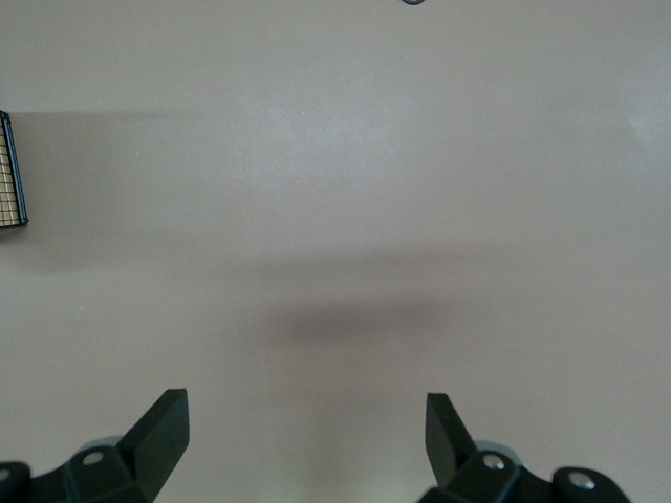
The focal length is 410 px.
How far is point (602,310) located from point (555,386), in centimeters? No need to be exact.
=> 14 centimeters
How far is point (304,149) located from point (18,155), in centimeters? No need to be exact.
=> 40 centimeters
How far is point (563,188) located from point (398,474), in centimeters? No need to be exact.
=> 51 centimeters
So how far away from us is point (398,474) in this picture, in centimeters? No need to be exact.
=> 65 centimeters
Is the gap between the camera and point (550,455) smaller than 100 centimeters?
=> yes
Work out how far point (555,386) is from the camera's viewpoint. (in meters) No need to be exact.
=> 0.63 meters
